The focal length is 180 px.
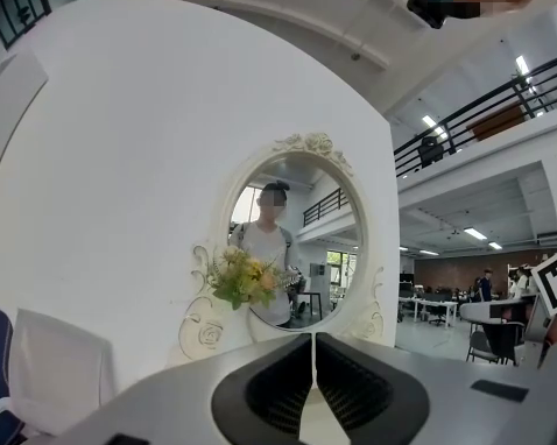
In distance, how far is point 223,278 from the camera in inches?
12.93

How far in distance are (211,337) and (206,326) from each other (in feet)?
0.094

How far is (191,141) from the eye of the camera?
0.496 metres

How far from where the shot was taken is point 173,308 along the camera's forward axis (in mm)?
388

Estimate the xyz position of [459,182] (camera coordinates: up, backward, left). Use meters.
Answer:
(0.712, -1.742, -2.543)

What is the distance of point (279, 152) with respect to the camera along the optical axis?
1.801ft

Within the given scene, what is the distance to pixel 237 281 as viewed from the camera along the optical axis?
332 mm

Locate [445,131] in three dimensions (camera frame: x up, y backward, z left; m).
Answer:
(1.789, -2.145, -2.810)

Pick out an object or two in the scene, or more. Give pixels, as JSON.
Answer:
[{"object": "mirror", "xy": [296, 246]}]

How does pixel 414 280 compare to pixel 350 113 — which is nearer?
pixel 350 113

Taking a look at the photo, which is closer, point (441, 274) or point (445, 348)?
point (445, 348)

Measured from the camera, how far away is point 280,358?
70 millimetres

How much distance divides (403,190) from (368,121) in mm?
2678

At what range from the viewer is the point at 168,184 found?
45.6cm

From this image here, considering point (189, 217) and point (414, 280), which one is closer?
point (189, 217)

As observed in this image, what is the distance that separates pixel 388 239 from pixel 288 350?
70.9 centimetres

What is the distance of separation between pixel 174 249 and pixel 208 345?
251mm

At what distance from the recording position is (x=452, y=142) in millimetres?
1993
